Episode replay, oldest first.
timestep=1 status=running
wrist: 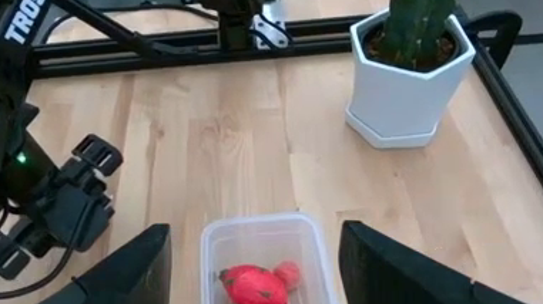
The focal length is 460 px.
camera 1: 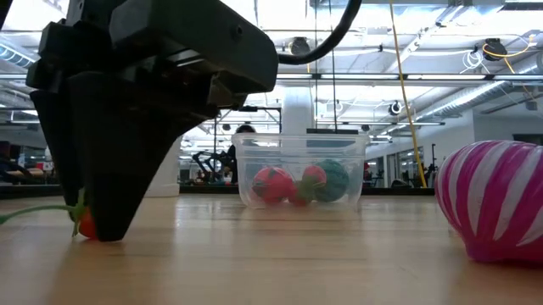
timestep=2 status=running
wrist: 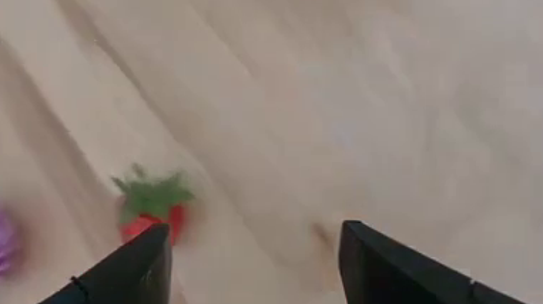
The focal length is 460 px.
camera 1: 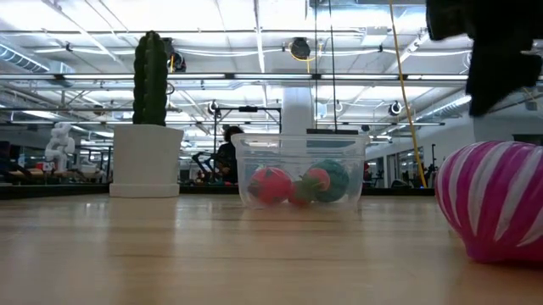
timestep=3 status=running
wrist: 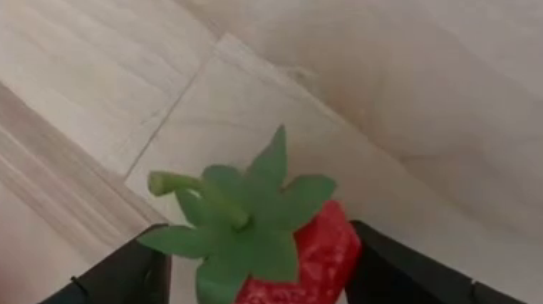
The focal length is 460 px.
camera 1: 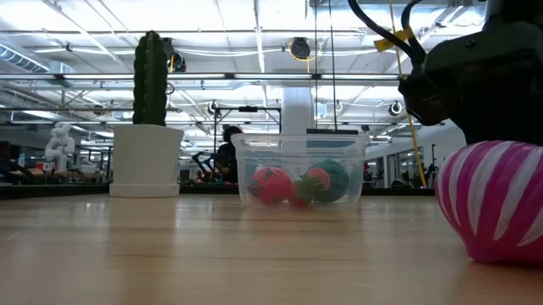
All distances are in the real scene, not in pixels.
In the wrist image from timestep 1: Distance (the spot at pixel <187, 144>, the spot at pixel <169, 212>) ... 11.7 cm
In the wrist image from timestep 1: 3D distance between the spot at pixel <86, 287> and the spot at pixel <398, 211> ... 54.9 cm
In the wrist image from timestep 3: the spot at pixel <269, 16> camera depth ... 10.0 cm
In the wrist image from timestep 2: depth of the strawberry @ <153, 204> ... 22.4 cm
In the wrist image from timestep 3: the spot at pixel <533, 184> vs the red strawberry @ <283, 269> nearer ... the red strawberry @ <283, 269>
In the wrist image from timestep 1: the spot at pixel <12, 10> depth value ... 34.8 cm
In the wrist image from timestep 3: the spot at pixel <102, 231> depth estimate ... 11.7 cm
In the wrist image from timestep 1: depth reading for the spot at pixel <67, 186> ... 44.1 cm
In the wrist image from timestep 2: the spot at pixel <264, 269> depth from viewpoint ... 21.7 cm
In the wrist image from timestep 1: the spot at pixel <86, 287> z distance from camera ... 6.8 cm
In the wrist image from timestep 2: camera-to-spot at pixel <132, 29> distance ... 23.7 cm
